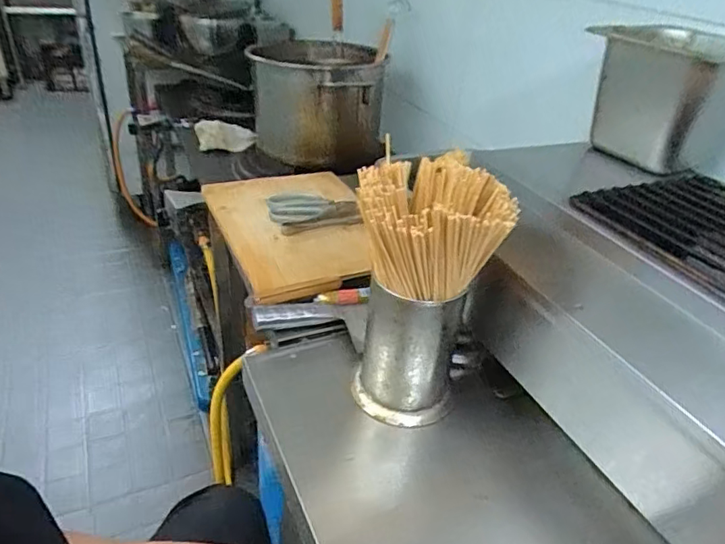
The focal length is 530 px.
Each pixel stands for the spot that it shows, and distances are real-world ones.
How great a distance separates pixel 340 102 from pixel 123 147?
1.484 m

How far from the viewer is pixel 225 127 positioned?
134.7 cm

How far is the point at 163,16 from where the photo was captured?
1.887 metres

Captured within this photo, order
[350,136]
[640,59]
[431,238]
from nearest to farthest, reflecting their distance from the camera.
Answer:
[431,238], [640,59], [350,136]

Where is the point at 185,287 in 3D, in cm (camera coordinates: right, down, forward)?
(-58.9, 5.1, 175.6)

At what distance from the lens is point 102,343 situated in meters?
1.697

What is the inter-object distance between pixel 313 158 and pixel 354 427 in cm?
68.9

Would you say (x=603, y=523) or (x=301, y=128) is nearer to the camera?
(x=603, y=523)

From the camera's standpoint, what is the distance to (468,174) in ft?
1.534

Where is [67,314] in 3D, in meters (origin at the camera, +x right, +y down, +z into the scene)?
(-1.030, 0.150, 1.836)

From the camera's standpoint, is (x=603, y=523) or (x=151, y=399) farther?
(x=151, y=399)

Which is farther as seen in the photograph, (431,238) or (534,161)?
(534,161)

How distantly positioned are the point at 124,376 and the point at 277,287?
1113 mm

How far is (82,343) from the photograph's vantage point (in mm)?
1699

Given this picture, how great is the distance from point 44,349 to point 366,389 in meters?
1.475

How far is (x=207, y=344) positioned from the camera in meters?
1.449

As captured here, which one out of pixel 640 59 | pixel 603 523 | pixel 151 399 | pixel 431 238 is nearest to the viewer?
pixel 431 238

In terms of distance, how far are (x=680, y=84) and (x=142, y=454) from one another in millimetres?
1449

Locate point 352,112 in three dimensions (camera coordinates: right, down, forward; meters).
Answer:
(-0.022, -0.334, 1.100)

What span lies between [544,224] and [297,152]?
0.707m

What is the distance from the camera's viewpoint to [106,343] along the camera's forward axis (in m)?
1.694

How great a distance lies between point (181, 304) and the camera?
5.257 ft

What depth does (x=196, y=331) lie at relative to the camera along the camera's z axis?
1491mm
